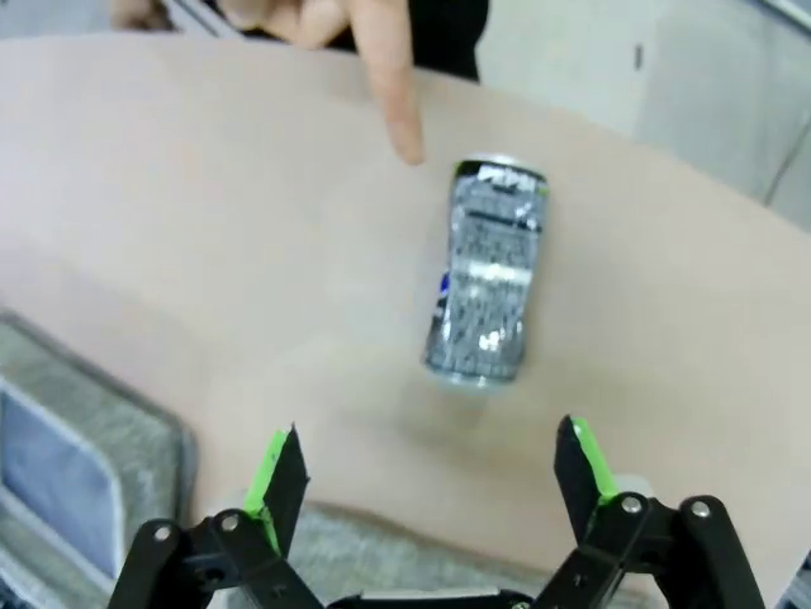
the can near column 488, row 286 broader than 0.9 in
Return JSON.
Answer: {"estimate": true}
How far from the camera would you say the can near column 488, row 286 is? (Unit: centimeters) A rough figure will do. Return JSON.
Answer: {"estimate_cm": 22}
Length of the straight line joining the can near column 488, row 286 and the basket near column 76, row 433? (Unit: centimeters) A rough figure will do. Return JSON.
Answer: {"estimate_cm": 25}
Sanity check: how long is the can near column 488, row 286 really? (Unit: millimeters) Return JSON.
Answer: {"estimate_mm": 107}
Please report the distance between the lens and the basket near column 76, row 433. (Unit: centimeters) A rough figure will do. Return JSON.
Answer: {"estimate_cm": 22}
